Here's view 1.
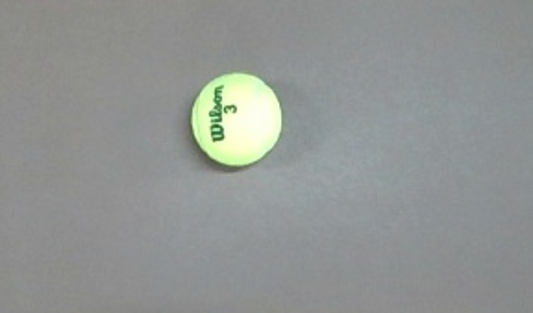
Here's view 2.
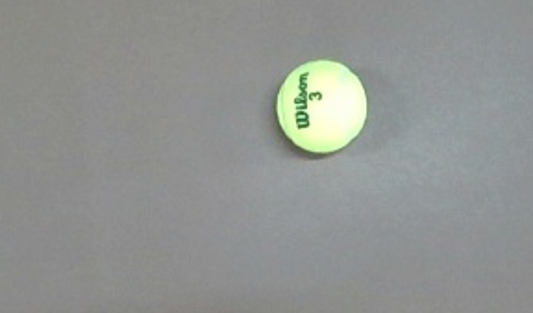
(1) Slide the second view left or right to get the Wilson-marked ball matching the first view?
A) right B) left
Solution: B)
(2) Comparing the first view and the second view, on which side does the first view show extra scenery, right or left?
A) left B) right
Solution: B)
